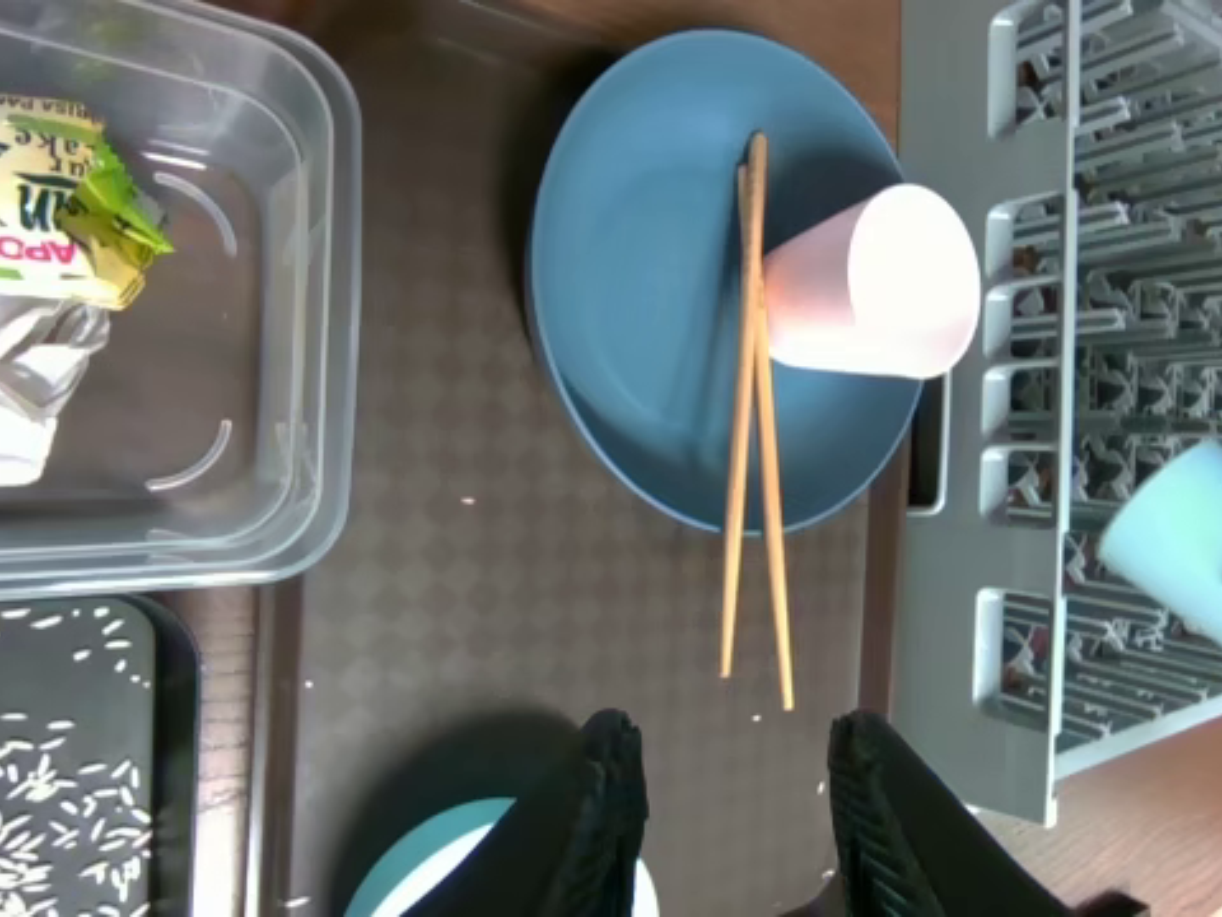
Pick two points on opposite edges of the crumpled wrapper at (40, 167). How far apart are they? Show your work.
Actual size ≈ 4.8 cm
Opposite edges: (28, 294), (47, 98)
Apparent size = √((47 − 28)² + (294 − 98)²) = 197 px
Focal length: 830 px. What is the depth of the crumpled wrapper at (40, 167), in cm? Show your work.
Distance = focal length × actual size ÷ apparent size = 830 × 4.8 ÷ 197 = 20.2 cm
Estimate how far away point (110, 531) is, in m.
0.247
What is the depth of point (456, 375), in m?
0.314
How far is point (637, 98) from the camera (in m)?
0.323
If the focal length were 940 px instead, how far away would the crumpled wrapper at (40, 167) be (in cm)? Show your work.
Distance = focal length × actual size ÷ apparent size = 940 × 4.8 ÷ 197 = 22.9 cm
